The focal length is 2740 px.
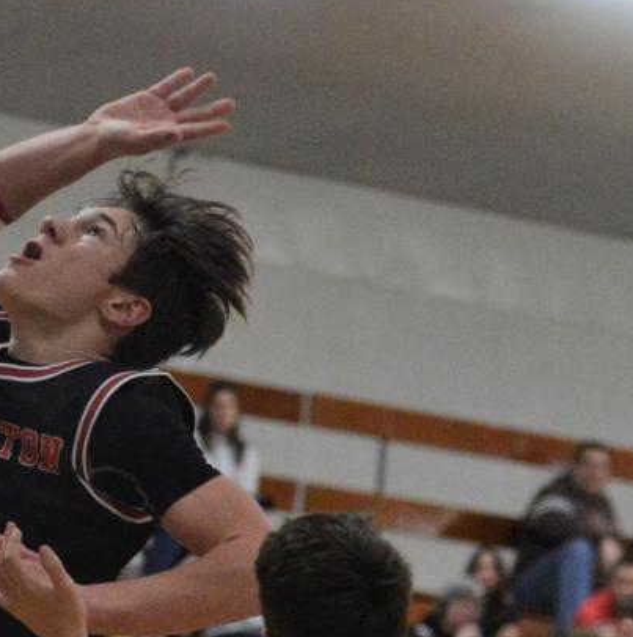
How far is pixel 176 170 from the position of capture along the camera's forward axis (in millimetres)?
5888

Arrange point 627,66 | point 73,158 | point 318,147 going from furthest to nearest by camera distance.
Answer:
point 318,147, point 627,66, point 73,158

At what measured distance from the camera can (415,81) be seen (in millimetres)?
15324

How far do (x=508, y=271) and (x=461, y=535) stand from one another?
6.33 feet

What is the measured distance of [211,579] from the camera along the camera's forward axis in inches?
182

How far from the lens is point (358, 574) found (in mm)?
3903

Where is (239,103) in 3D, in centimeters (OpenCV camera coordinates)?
(-46, -128, 1631)

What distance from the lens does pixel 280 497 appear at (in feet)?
60.8

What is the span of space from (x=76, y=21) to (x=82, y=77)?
56.1 inches

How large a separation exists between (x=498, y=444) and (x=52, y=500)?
1469 centimetres

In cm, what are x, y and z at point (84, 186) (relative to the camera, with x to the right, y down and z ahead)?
(-148, -84, 1746)

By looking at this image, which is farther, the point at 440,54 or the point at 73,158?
the point at 440,54

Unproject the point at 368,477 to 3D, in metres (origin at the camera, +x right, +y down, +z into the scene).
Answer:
(0.36, 1.10, 19.04)

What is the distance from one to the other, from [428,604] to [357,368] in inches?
70.8

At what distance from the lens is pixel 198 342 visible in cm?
523

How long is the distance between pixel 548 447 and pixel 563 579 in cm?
337

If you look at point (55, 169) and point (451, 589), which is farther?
point (451, 589)

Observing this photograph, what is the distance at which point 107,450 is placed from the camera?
4.78 metres

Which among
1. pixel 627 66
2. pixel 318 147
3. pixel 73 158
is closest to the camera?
pixel 73 158

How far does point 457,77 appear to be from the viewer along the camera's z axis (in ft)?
49.5

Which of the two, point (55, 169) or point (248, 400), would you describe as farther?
point (248, 400)

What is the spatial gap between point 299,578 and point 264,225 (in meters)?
14.8

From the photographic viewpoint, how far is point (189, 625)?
461 cm
